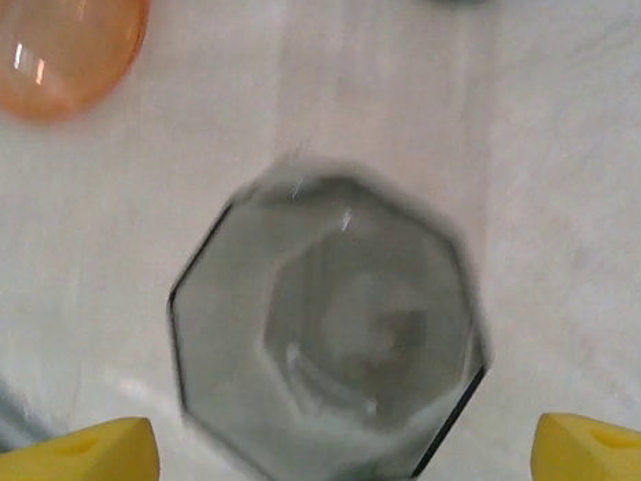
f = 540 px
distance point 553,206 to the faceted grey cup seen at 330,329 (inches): 5.2
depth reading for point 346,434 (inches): 5.1
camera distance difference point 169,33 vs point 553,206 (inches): 2.0
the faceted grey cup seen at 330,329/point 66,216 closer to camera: faceted grey cup seen at 330,329
